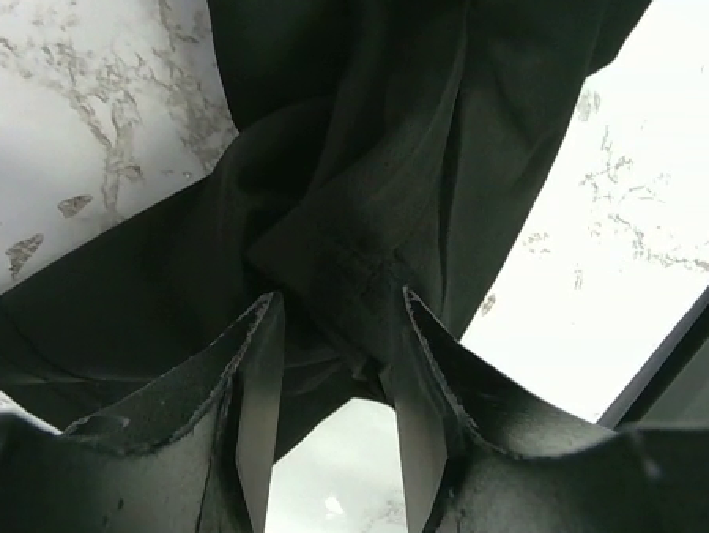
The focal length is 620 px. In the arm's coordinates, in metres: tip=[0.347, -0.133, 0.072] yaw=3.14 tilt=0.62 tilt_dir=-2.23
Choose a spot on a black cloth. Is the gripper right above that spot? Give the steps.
Black cloth: pixel (418, 3)
Spot straight below the gripper: (315, 281)
Error right in the picture: about 0.044 m
Error up in the picture: about 0.065 m
Picture right, in the arm's axes = (cos(yaw), sin(yaw)) = (cos(3.14), sin(3.14)) = (-1.000, 0.002)
Picture up, in the arm's axes = (-sin(yaw), cos(yaw)) = (-0.002, -1.000)
Move = error right * picture right + error up * picture up = 0.044 * (-1.000, 0.002) + 0.065 * (-0.002, -1.000) = (-0.044, -0.065) m
New position = tip + move = (0.347, -0.133) + (-0.044, -0.065) = (0.303, -0.198) m
Length of the move = sqrt((-0.044)^2 + (-0.065)^2) = 0.078 m
Lined up (within 0.02 m)? 0.078 >= 0.02, so no
